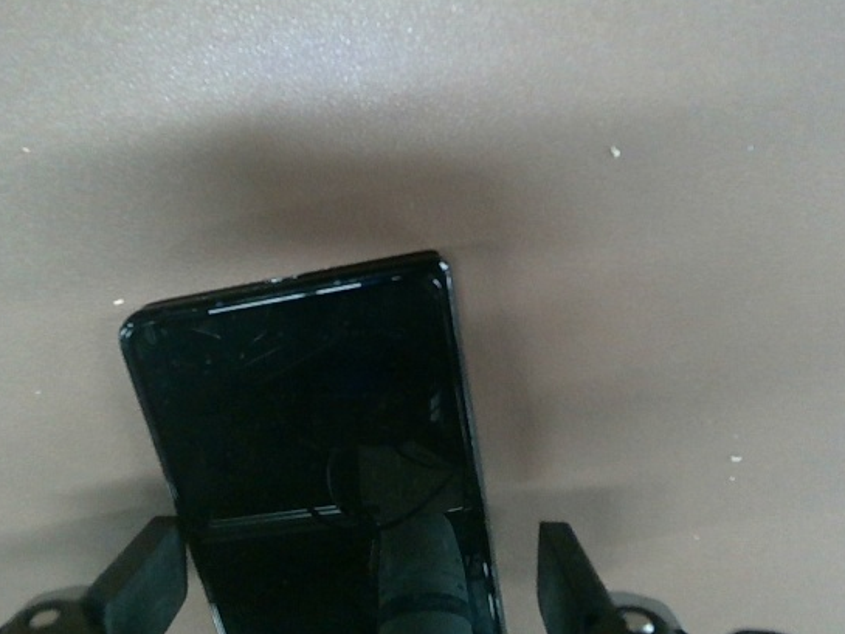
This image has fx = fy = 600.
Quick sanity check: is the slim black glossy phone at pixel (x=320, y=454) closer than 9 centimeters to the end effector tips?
yes

